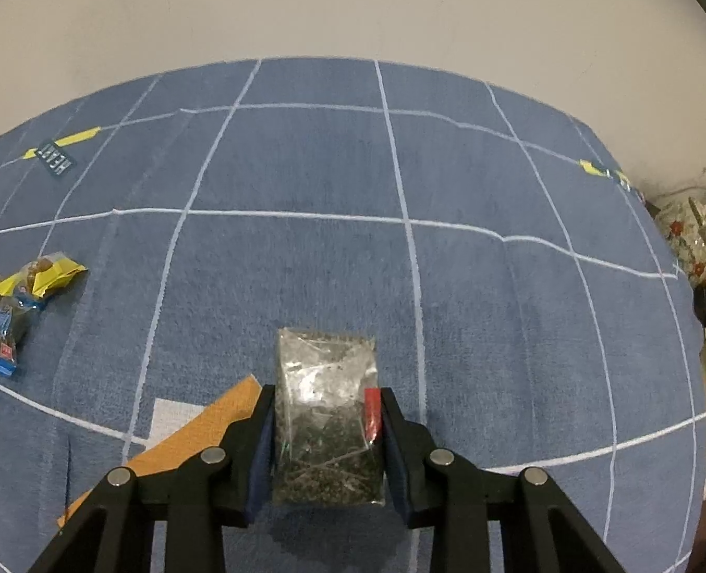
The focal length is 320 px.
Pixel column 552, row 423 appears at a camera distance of 0.125 meters.
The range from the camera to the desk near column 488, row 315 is 0.151 meters.
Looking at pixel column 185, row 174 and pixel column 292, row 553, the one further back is pixel column 185, row 174.
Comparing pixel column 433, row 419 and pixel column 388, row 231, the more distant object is pixel column 388, row 231.
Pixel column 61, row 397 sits 0.105 meters from the camera.
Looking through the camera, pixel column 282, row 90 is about 0.245 meters away.
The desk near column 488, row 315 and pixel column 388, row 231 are 0.069 meters apart.
